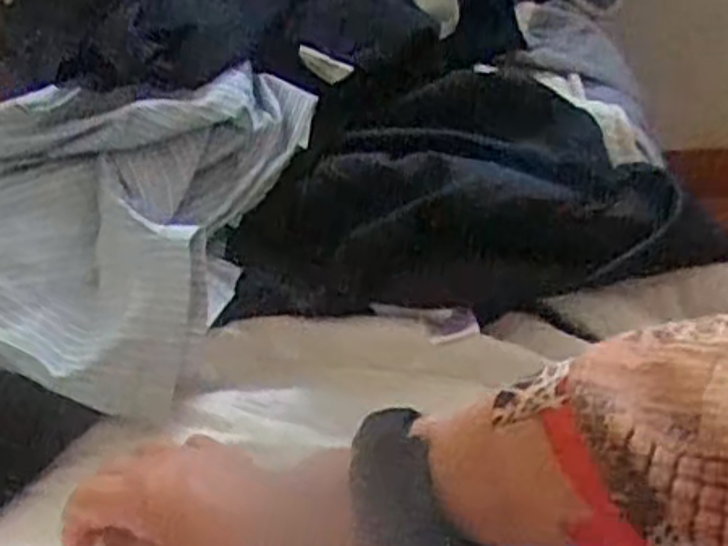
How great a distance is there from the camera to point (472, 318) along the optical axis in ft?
1.82

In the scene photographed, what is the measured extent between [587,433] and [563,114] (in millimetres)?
379

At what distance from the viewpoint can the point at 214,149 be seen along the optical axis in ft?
1.95

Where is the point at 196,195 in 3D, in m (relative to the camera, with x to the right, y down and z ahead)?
(-0.106, -0.050, 0.601)

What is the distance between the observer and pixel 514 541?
0.38 m

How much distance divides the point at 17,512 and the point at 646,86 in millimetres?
645

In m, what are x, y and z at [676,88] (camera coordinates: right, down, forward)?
(0.302, -0.178, 0.910)

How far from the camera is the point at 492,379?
0.55 meters

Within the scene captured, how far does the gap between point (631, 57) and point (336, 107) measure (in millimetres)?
380

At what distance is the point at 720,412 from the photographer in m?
0.30

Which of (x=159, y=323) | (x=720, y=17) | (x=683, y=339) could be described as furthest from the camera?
(x=720, y=17)

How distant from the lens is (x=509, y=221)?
558 mm

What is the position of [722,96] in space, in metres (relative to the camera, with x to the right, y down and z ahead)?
(0.373, -0.184, 0.981)

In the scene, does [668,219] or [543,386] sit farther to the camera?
[668,219]

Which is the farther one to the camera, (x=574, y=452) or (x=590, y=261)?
(x=590, y=261)

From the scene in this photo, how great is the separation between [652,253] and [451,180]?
0.436ft

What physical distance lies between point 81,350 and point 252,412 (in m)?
0.10

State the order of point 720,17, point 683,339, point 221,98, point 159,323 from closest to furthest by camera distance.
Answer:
1. point 683,339
2. point 159,323
3. point 221,98
4. point 720,17

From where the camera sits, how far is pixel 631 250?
0.57m

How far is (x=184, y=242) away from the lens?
0.51 metres

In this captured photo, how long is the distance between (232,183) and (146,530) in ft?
0.80

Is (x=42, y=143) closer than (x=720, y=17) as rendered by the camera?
Yes

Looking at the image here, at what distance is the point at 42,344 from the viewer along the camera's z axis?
515mm
